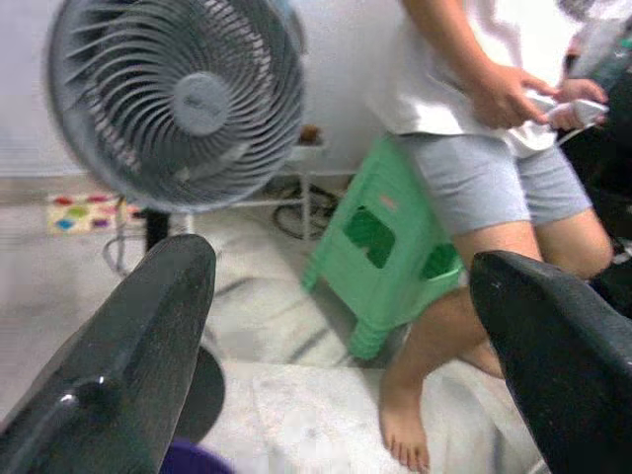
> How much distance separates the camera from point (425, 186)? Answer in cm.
78.4
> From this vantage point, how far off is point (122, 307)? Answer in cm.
6.6
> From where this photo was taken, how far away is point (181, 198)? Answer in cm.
46.0
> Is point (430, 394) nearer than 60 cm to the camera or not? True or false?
False
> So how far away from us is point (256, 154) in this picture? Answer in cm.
47.8
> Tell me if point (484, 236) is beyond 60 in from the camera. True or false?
False
